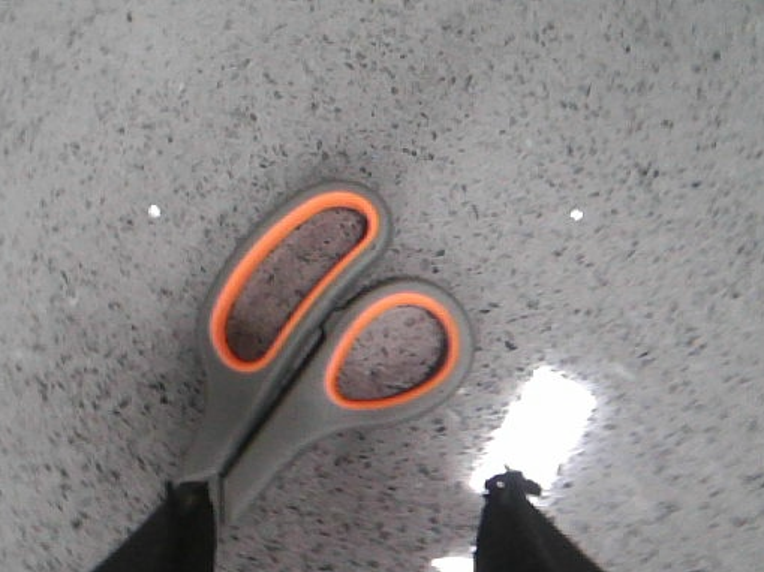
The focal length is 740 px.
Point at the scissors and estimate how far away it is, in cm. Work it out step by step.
Pixel: (276, 402)
Opposite edges: (238, 247), (343, 428)
Apparent size = √((343 - 238)² + (428 - 247)²) = 209 px
True size ≈ 6.4 cm
Depth = focal length × true size / apparent size = 740 × 6.4 / 209 = 22.7 cm
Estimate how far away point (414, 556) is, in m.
0.224
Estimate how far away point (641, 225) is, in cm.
23.4
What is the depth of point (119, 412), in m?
0.231
